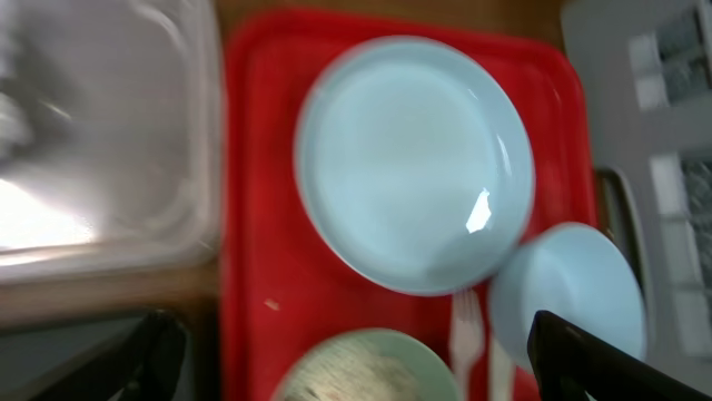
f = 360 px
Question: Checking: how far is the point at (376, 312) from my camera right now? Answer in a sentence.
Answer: It's roughly 10.2 inches from the lens.

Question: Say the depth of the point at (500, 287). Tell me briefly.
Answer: Around 10.5 inches.

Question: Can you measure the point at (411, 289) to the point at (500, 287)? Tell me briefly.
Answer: Looks like 2.8 inches.

